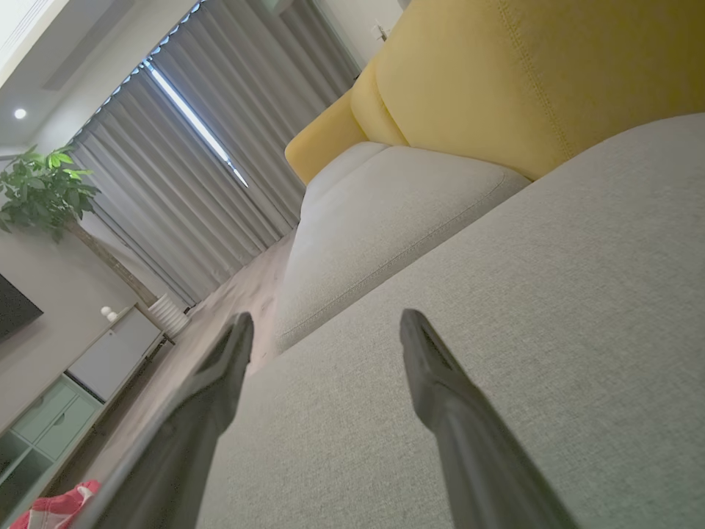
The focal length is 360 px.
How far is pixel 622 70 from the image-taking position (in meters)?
0.52

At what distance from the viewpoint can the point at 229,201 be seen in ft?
12.31

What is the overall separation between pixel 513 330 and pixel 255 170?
3.72m

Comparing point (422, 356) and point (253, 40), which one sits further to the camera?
point (253, 40)

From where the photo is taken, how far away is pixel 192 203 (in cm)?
372.7

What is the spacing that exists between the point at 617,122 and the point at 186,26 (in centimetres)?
381.0

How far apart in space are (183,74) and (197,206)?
1227 millimetres

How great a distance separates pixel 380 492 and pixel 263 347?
1529 mm

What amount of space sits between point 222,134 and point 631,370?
3879 mm

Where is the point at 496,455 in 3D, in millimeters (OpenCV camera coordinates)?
(26, 34, 64)

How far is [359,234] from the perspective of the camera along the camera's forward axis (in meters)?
0.77

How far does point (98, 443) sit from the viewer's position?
2109 mm

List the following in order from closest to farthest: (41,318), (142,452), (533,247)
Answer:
(142,452) < (533,247) < (41,318)

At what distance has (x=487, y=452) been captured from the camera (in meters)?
0.06

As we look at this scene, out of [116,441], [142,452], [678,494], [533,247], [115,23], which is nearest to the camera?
[142,452]

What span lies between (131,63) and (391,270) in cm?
376.8

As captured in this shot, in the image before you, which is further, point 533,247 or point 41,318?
point 41,318

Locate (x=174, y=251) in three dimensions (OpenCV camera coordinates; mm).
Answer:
(-1972, -146, 3865)

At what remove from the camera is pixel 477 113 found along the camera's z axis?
719mm

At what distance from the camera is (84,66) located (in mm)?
3160

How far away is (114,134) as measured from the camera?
11.360ft

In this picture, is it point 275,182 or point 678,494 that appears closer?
point 678,494

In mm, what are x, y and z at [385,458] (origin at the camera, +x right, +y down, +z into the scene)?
(23, 131, 236)
